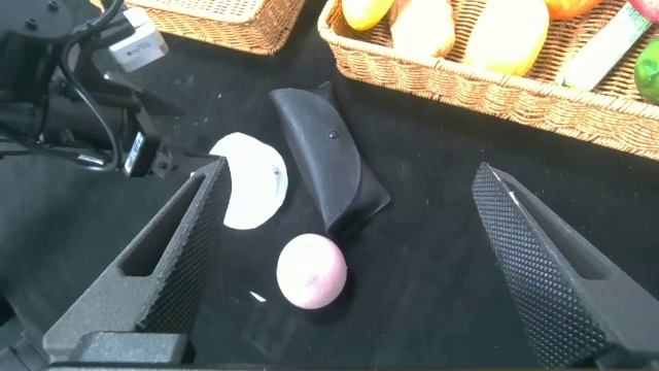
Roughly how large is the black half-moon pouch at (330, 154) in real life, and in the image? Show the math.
Real size ≈ 16.0 cm
Edges: (301, 89), (362, 222)
Size in pixels = √((362 − 301)² + (222 − 89)²) = 146 px
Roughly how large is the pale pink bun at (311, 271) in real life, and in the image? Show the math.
Real size ≈ 6.7 cm
Edges: (311, 234), (311, 308)
Size in pixels = 308 − 234 = 74 px
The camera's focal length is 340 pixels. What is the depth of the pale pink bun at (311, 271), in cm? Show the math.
Distance from the camera = focal length × real size ÷ size in pixels = 340 × 6.7 ÷ 74 = 30.8 cm
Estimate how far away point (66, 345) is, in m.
0.066
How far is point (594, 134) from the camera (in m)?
0.281
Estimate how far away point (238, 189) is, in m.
0.368
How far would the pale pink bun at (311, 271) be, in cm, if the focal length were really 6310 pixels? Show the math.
Distance from the camera = focal length × real size ÷ size in pixels = 6310 × 6.7 ÷ 74 = 571.3 cm
